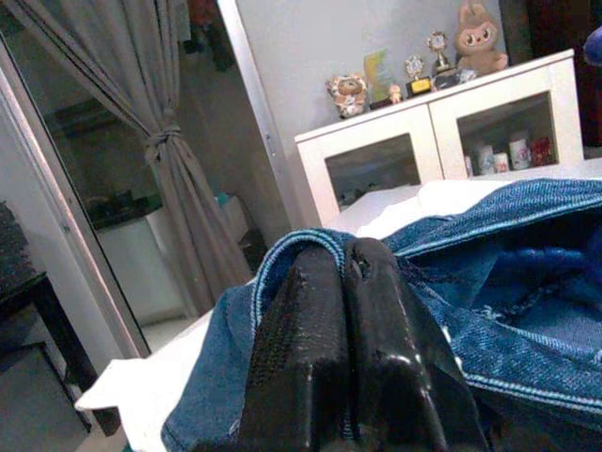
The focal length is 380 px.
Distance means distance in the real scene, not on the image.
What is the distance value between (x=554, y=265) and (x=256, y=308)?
9.5cm

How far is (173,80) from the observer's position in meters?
1.256

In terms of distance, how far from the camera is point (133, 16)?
3.873 ft

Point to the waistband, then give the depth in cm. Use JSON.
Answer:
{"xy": [323, 235], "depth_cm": 8.9}

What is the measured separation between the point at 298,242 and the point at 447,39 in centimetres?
138.8

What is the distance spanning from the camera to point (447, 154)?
1.033 meters

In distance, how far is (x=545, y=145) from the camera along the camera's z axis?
104.3 cm

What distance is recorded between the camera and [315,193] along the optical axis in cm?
106.9

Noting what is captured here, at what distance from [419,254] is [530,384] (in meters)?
0.041

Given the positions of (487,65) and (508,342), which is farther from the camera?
(487,65)

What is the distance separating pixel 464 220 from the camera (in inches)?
4.41

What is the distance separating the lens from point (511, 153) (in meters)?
1.083

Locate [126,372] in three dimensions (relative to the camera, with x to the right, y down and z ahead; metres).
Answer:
(-0.189, 0.156, 0.402)

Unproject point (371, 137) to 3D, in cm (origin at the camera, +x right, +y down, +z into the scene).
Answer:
(18.2, -24.1, 102.7)

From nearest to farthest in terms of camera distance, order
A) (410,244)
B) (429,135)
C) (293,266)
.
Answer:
(293,266), (410,244), (429,135)

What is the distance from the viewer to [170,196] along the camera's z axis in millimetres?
1315

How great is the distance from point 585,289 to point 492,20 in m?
1.345

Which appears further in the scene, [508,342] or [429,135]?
[429,135]
